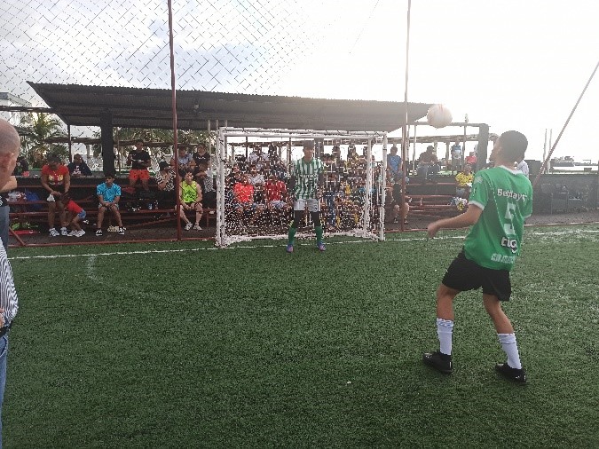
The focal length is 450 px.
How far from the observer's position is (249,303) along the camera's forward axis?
553 cm

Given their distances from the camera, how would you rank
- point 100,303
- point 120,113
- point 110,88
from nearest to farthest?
point 100,303 < point 110,88 < point 120,113

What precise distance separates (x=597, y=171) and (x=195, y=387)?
21.1m

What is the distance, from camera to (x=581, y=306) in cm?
548

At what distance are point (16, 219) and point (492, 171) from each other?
494 inches

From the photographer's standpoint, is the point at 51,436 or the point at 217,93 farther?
the point at 217,93

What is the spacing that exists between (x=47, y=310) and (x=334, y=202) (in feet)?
24.9

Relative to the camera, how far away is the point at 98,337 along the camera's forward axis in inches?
174

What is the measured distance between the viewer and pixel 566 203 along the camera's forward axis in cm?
1758

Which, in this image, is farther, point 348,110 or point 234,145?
point 348,110

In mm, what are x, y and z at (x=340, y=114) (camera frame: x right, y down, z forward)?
(1480, -4006, 16422)

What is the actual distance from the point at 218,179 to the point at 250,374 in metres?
6.51

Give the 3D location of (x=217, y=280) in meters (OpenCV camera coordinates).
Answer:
(-1.19, 0.82, 6.62)

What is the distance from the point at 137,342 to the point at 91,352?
413 mm

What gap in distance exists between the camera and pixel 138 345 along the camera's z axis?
423 cm

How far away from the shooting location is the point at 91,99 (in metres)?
13.7

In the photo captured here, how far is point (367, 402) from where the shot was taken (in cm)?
321

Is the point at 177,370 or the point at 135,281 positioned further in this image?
the point at 135,281

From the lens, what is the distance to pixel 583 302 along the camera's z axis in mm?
5656

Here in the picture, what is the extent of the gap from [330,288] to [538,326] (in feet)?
8.32

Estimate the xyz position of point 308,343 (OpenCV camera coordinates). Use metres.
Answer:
(0.08, 1.12, 4.25)

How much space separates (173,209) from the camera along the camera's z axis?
13305 millimetres

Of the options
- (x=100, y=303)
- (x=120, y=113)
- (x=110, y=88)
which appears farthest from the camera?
(x=120, y=113)
